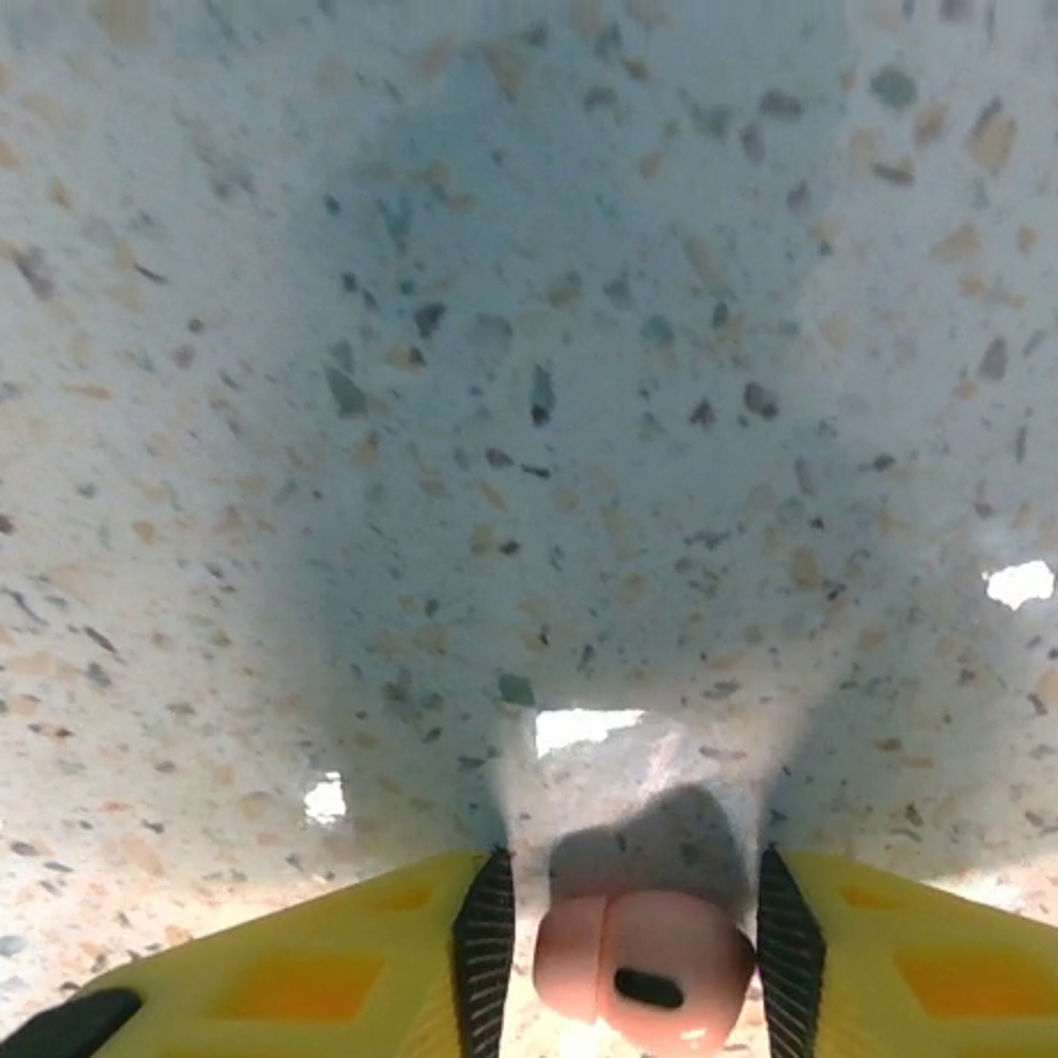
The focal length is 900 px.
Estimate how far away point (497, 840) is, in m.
0.093
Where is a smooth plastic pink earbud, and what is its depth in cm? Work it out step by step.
Location: (654, 964)
Edges: (562, 904), (731, 1028)
Apparent span = sqrt((731 - 562)^2 + (1028 - 904)^2) = 210 px
Real span: about 2.1 cm
Depth = focal length * real span / apparent span = 900 * 2.1 / 210 = 9.0 cm
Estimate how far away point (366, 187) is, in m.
0.067
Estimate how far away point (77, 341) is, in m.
0.072
